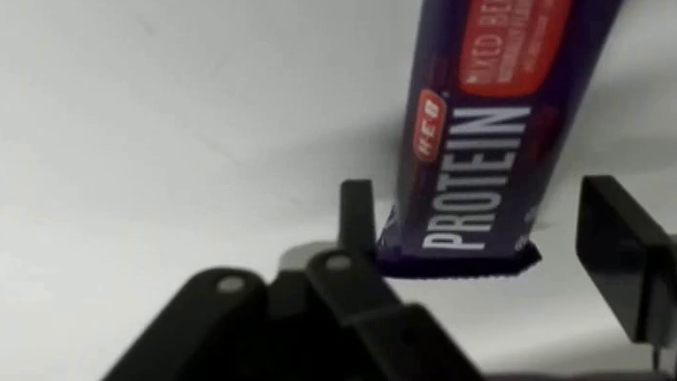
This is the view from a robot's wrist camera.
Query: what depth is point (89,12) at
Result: 13.7 centimetres.
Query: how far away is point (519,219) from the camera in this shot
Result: 17.1 centimetres.
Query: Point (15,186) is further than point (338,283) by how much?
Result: 5.8 centimetres.
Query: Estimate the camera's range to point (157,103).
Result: 15.7 centimetres.
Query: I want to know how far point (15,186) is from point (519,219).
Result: 12.3 centimetres.
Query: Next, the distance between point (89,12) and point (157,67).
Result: 1.8 centimetres.
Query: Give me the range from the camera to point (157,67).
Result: 14.9 centimetres.
